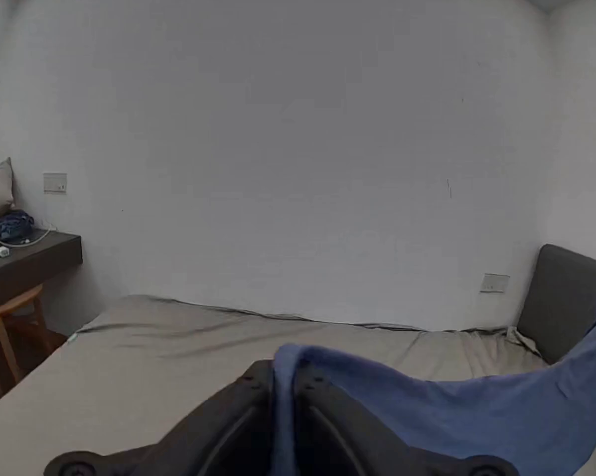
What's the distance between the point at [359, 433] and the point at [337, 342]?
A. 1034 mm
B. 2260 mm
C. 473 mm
A. 1034 mm

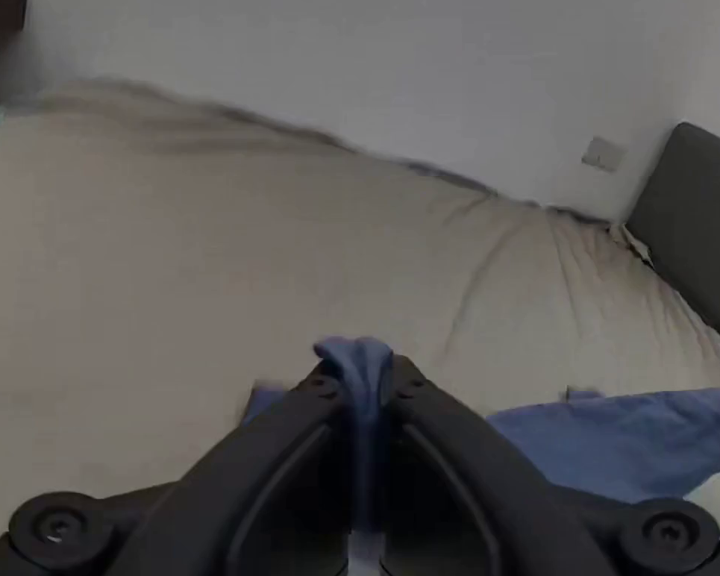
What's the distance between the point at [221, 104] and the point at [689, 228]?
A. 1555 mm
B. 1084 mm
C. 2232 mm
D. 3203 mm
A. 1555 mm

